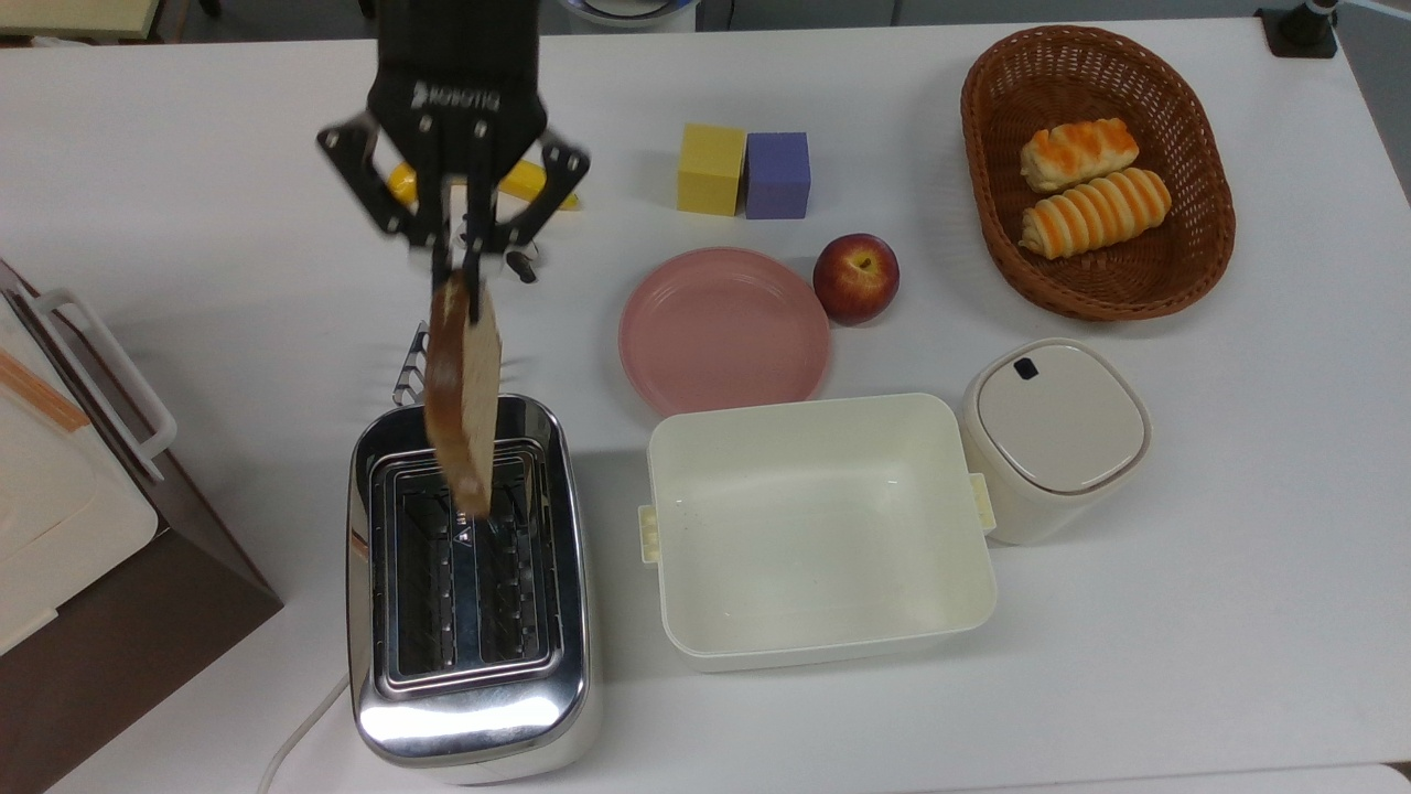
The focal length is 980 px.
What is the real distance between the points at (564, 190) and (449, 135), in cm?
6.0
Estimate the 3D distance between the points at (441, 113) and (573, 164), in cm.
6.6
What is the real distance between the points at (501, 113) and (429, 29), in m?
0.051
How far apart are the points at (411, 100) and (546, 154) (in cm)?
6.6
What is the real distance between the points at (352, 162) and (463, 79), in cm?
6.7
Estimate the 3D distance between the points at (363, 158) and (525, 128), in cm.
8.0
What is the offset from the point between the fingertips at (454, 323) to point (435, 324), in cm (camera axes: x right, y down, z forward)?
-0.7, 0.1, -1.1
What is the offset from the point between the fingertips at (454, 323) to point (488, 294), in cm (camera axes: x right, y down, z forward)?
1.9, -1.4, -0.7
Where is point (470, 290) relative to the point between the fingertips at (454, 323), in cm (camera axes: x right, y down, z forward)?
1.2, -1.5, -1.6
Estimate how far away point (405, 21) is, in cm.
43.2
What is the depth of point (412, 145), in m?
0.461
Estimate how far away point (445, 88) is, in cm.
46.2
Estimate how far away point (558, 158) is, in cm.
48.2
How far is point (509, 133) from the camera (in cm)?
47.0
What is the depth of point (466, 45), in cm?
43.3
